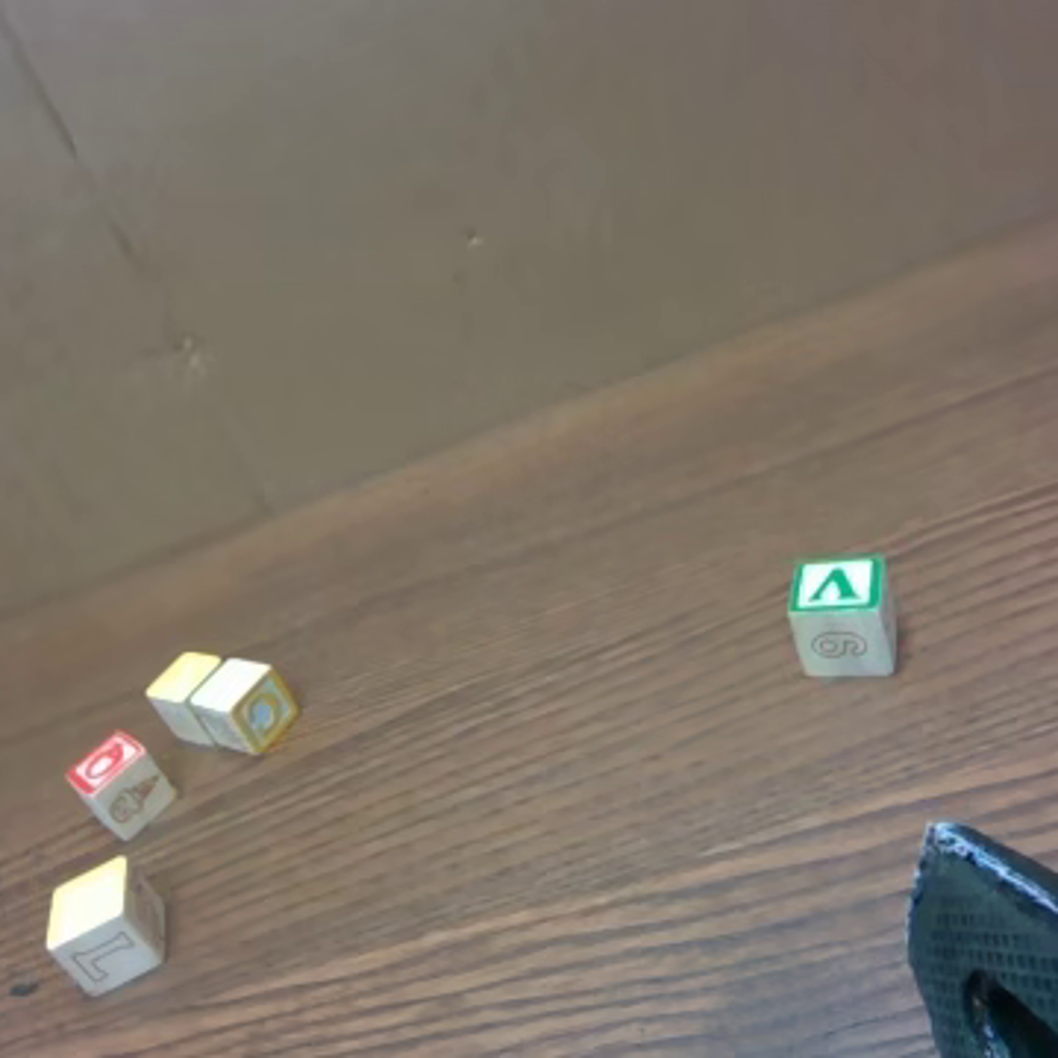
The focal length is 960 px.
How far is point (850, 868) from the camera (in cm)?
27.6
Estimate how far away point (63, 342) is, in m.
0.602
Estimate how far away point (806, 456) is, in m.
0.466
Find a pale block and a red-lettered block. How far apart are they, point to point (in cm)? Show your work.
Pale block: pixel (110, 909), depth ≈ 33.9 cm
Red-lettered block: pixel (116, 777), depth ≈ 41.1 cm
Offset in the image plane ≈ 3.6 cm
Depth offset = 41.1 − 33.9 = 7.2 cm
Total distance = √(offset in the image plane² + depth offset²) = √(3.6² + 7.2²) = 8.0 cm
